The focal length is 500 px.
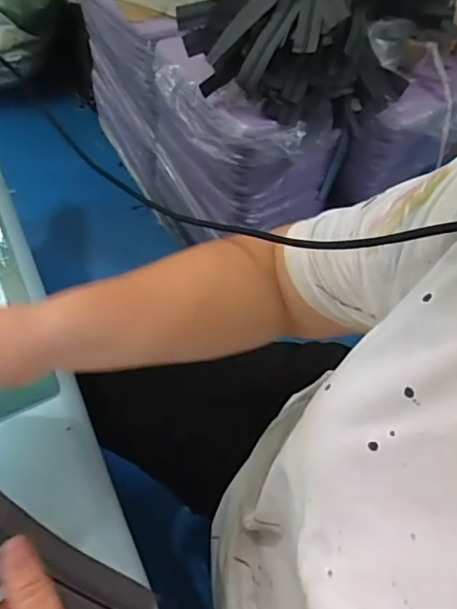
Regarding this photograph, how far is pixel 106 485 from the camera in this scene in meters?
0.40

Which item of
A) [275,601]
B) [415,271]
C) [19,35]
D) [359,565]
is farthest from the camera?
[19,35]

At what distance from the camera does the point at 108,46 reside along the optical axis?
1.18 m

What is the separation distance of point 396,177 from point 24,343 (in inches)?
39.49

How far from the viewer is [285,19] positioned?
0.81 m

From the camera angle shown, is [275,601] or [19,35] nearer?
[275,601]

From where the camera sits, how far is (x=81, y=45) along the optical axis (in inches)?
54.22

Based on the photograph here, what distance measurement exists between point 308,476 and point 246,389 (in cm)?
30.2

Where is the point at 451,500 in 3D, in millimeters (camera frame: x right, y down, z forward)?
(101, 88, 244)

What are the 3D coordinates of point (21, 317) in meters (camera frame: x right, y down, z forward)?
(-0.136, 0.008, 0.322)

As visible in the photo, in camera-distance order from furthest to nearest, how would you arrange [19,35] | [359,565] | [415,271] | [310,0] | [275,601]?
[19,35] > [310,0] > [275,601] > [415,271] > [359,565]

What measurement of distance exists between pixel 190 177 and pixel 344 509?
882 mm

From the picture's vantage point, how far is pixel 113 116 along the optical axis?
51.95 inches

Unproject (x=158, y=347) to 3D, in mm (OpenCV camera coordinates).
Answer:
(-54, 32, 385)

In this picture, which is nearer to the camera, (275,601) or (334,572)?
(334,572)

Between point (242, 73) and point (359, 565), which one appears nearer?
point (359, 565)

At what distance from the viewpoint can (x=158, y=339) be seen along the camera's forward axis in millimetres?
379

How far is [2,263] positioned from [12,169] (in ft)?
3.12

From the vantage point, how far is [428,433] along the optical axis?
0.834ft

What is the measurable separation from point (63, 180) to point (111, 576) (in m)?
1.17

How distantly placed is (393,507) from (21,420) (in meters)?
0.28

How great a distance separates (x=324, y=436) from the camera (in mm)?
295

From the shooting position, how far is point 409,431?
10.27 inches
